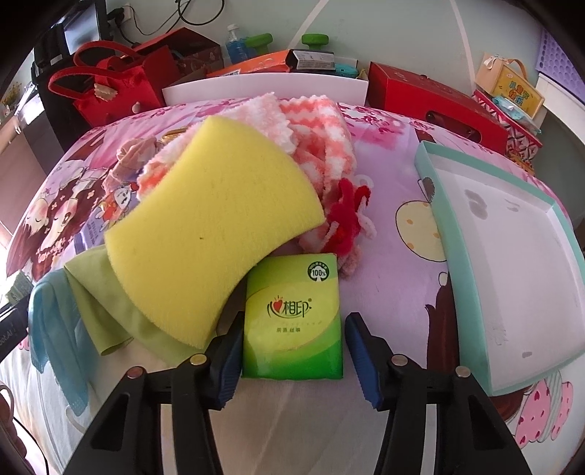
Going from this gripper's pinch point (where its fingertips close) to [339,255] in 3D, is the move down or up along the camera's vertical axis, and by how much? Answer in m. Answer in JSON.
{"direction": "up", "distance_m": 0.038}

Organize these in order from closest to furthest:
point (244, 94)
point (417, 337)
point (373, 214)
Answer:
point (417, 337) → point (373, 214) → point (244, 94)

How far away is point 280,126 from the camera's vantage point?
0.126m

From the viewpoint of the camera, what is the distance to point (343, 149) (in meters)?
0.135

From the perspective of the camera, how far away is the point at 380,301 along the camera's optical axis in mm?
128

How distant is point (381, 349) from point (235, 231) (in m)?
0.074

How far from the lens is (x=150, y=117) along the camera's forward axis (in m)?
0.292

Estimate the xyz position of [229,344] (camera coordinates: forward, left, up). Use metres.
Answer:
(0.085, 0.028, -0.035)

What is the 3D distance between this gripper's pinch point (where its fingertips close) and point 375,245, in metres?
0.073

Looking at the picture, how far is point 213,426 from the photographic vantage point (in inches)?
3.51

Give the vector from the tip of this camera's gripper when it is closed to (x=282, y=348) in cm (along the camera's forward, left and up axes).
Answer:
(-3.7, 0.7, -0.2)

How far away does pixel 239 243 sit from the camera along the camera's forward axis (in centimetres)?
8.7

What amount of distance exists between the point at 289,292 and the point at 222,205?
4.9 centimetres

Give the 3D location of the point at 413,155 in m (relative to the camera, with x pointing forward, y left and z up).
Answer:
(0.216, -0.136, 0.120)

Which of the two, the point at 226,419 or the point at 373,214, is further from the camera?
the point at 373,214

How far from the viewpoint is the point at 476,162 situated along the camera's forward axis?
0.181 meters

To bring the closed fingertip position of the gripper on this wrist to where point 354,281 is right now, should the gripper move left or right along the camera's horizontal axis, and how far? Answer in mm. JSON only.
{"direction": "right", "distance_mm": 34}

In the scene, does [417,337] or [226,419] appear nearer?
[226,419]

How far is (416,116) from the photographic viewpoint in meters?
0.330

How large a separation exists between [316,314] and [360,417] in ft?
0.210

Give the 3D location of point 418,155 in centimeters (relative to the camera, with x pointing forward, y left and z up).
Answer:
(19.0, -12.6, 10.6)

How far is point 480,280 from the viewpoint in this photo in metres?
0.132

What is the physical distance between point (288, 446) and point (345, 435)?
0.030 metres

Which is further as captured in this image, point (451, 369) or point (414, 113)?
point (414, 113)

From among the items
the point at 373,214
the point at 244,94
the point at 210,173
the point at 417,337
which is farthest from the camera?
the point at 244,94

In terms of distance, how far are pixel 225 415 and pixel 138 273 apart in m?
0.084

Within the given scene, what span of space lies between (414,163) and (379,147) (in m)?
0.043
